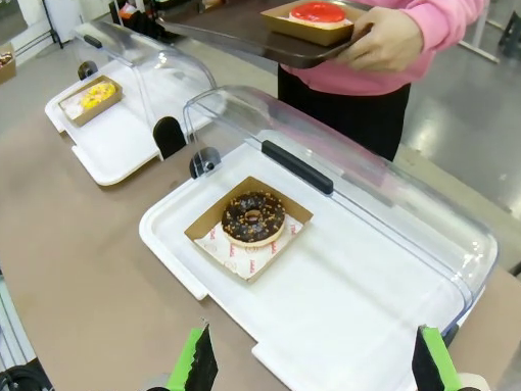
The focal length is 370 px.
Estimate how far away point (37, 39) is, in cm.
253.9
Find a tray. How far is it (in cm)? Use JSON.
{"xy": [349, 371], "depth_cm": 43.1}
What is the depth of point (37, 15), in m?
2.37
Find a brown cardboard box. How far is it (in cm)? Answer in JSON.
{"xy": [201, 226], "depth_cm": 53.2}
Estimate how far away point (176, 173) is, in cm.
62.7
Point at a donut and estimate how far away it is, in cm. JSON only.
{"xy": [254, 215], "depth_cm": 53.6}
